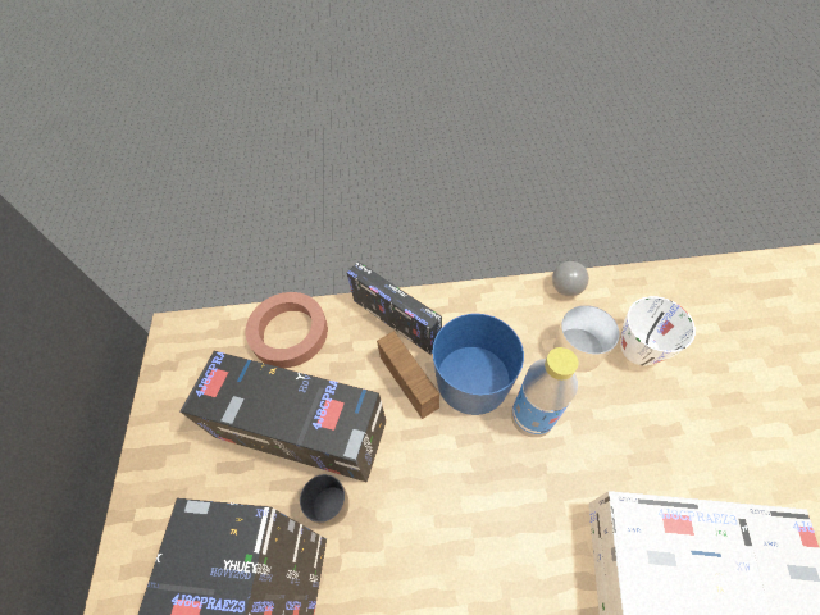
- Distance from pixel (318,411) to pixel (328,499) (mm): 120
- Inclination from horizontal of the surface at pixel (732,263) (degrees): 0
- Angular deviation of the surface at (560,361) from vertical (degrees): 90
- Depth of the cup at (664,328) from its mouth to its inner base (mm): 68
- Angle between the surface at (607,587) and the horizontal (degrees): 90
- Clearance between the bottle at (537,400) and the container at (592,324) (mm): 57
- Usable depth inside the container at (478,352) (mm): 78
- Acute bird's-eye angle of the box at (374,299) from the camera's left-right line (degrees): 39
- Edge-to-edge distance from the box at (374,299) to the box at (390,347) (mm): 22
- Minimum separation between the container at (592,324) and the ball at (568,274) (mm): 43
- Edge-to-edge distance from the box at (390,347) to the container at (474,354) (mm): 8
